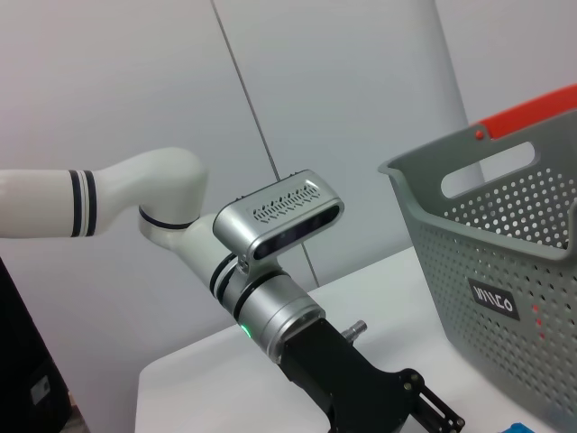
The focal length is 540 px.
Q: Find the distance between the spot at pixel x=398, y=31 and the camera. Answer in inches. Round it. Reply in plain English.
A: The spot at pixel x=398, y=31 appears at a camera distance of 31in.
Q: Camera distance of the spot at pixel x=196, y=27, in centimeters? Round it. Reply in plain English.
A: The spot at pixel x=196, y=27 is at a depth of 71cm.
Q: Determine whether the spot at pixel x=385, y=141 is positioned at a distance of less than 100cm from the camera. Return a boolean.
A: True
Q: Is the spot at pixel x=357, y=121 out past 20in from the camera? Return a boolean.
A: True
